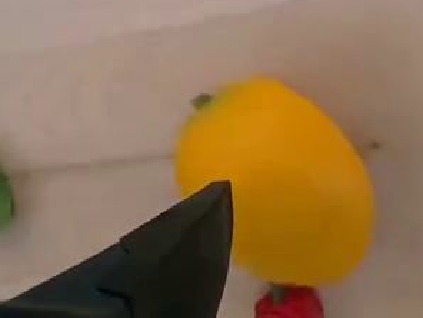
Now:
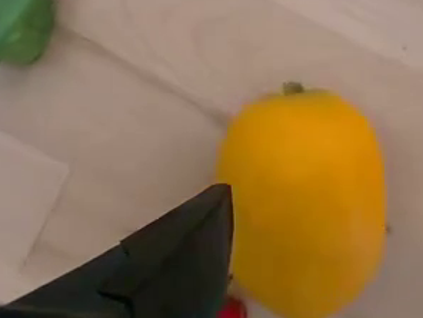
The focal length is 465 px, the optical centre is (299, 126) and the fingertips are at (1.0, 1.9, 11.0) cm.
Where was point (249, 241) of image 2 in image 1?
[250, 248]
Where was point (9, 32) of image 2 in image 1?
out of view
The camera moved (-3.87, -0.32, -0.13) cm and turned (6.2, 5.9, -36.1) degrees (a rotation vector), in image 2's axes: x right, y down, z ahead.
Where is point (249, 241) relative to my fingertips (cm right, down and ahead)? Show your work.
Match in image 1: (250, 248)
Lens distortion: small
Without the rotation = (250, 248) rotated by (-6.2, -5.9, 36.1) degrees = (119, 233)
Parallax in x = 119 - 249 = -130 px
Pixels from centre = 119 - 299 = -180 px
Depth = (focal length * move right - pixels from centre * move ahead) / parallax = (465 * (-3.87) - (-180) * (-0.13)) / (-130) = (-1799.55 - 23.4) / (-130) = -1822.95 / (-130) = 14.0 cm
Right of the camera = (x - centre x) * depth / focal length = (249 - 299) * 14.0 / 465 = -1.5 cm
Down from the camera = (y - centre y) * depth / focal length = (241 - 126) * 14.0 / 465 = 3.5 cm
From the fingertips = (right, down, depth) - fingertips = (-1.5, 3.5, 14.0) - (1.0, 1.9, 11.0) = (-2.5, 1.6, 3.0) cm
Between the fingers? no
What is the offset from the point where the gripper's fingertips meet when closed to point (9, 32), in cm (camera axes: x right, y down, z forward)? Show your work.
Match in image 1: out of view, so can't triangulate
Estimated depth ≈ 15.7 cm
Right of the camera = (x - centre x) * depth / focal length = (9 - 299) * 15.7 / 465 = -9.8 cm
Down from the camera = (y - centre y) * depth / focal length = (32 - 126) * 15.7 / 465 = -3.2 cm
From the fingertips = (right, down, depth) - fingertips = (-9.8, -3.2, 15.7) - (1.0, 1.9, 11.0) = (-10.8, -5.1, 4.7) cm
Between the fingers? no
